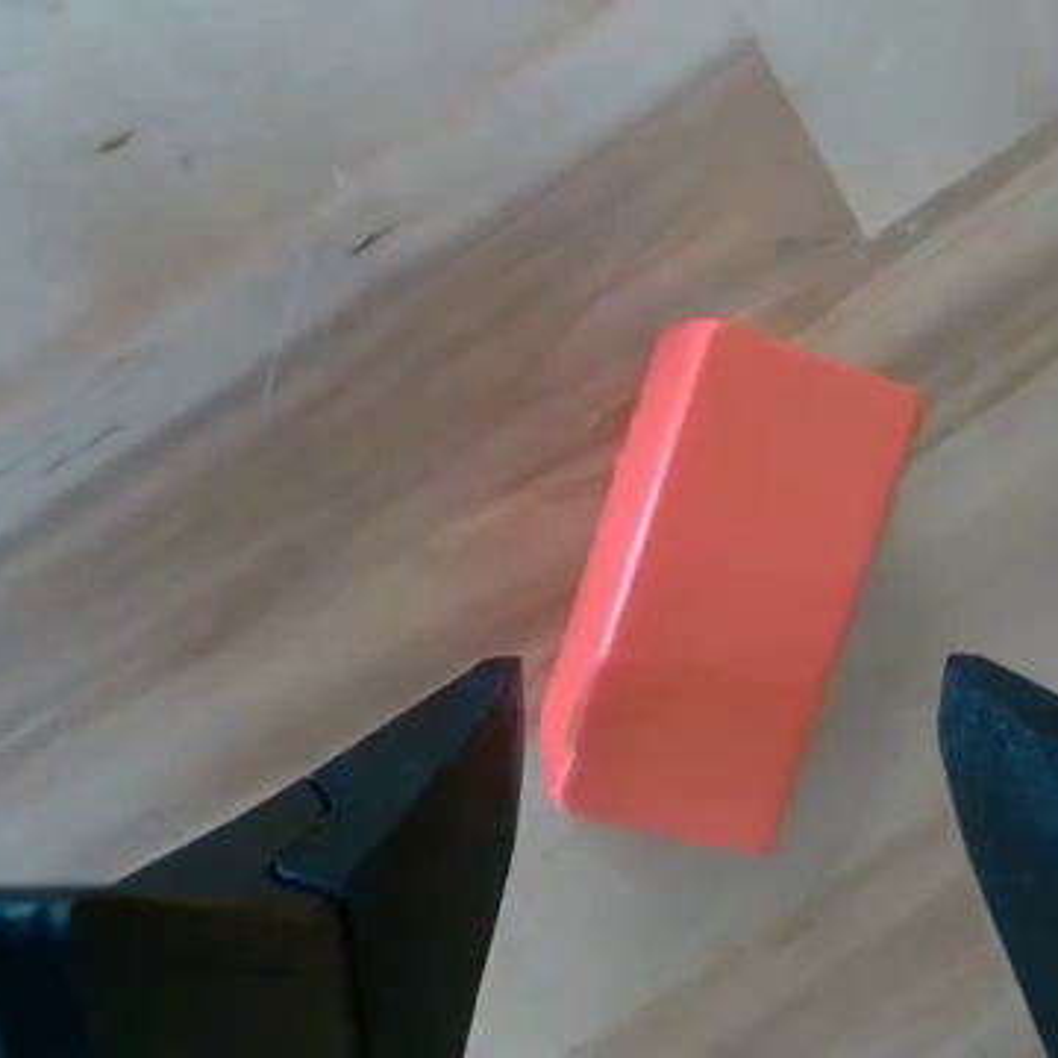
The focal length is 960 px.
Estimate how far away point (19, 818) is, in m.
0.134
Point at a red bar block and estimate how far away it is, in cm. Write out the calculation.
Pixel: (768, 430)
Edge pixels: (640, 828), (799, 351)
Apparent size = √((799 - 640)² + (828 - 351)²) = 503 px
Actual size ≈ 6.2 cm
Distance from the camera = focal length · actual size / apparent size = 960 · 6.2 / 503 = 11.8 cm
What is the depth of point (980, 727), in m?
0.094
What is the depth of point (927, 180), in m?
0.143
